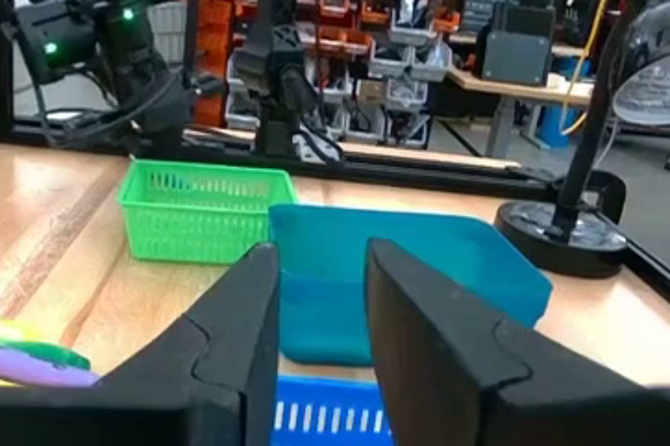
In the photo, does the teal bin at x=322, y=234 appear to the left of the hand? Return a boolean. false
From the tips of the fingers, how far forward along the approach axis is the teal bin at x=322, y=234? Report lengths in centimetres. About 34.6cm, forward only.
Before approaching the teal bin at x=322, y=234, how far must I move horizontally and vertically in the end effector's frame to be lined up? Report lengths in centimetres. Move the gripper 4.2cm right and 17.5cm down.
